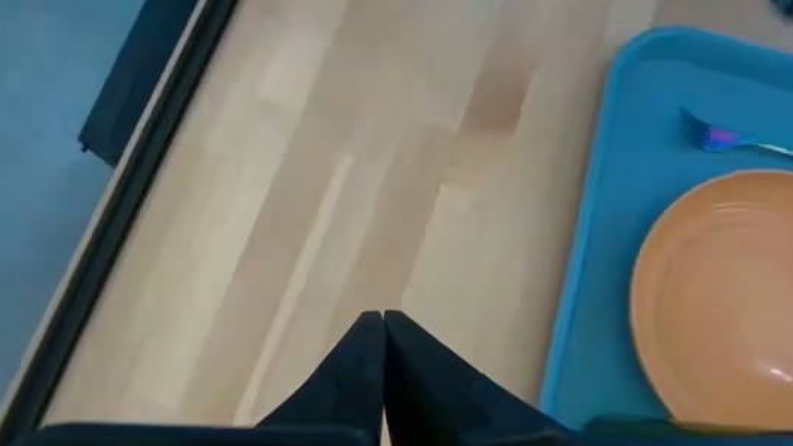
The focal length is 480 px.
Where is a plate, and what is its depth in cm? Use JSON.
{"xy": [719, 280], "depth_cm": 41.2}
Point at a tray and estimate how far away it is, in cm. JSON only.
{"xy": [682, 66], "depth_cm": 46.1}
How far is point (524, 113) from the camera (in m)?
0.450
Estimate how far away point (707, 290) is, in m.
0.410
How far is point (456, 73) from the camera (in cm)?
45.9
